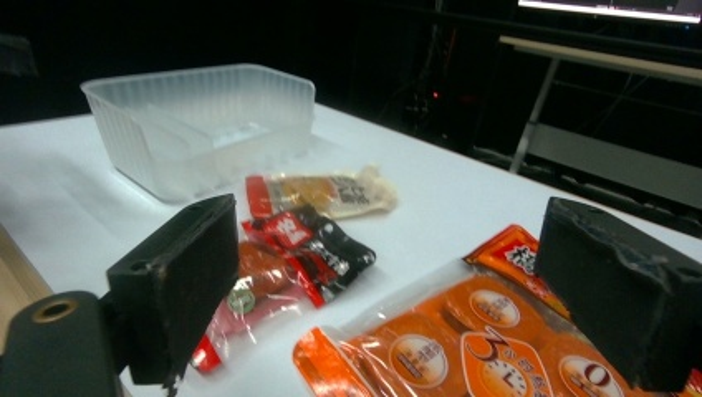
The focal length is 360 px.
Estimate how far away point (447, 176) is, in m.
0.492
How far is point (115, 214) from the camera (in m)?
0.336
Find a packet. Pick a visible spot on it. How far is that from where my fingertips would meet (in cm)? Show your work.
Where the fingertips would meet: at (378, 225), depth: about 11.2 cm
Packet: at (345, 194), depth: about 38.9 cm
Forward = object depth - fingertip depth = 38.9 - 11.2 = 27.7 cm
Right of the fingertips: about -1.4 cm
Down from the fingertips: about -1.3 cm
Straight-line distance = sqrt(forward^2 + right^2 + down^2) = sqrt(27.7^2 + (-1.4)^2 + (-1.3)^2) = 27.8 cm
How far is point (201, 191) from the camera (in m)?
0.381
